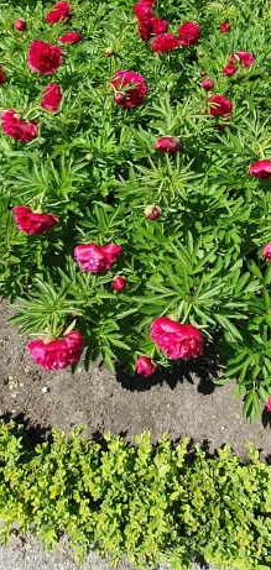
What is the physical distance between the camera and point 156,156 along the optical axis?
99.7 inches

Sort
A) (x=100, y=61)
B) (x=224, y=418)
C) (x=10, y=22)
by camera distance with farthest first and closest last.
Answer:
(x=10, y=22) → (x=100, y=61) → (x=224, y=418)

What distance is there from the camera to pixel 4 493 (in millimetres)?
2230

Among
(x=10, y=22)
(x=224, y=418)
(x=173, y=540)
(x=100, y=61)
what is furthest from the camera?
(x=10, y=22)

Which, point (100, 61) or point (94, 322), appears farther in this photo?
point (100, 61)

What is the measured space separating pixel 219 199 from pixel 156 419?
3.45 ft

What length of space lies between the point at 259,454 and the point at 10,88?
2287 millimetres

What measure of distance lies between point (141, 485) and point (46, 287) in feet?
2.73

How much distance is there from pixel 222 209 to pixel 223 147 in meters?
0.33

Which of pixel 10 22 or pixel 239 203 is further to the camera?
pixel 10 22

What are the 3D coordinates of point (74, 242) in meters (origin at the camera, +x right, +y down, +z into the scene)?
(-0.28, -0.20, 2.47)

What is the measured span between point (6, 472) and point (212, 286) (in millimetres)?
1072

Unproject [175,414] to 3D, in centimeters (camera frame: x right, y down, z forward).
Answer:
(18, 57, 266)

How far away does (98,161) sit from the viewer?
8.20ft

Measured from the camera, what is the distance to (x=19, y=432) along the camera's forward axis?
2532mm

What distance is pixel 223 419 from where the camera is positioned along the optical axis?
2.63 meters

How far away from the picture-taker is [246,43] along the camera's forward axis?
146 inches

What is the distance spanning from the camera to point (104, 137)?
2508 mm

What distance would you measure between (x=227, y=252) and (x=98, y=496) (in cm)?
105

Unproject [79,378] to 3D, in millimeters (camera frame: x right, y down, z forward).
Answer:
(-275, 439, 2792)

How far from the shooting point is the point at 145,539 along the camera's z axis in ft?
7.10

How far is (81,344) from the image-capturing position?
192cm

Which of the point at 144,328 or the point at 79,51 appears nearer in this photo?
the point at 144,328
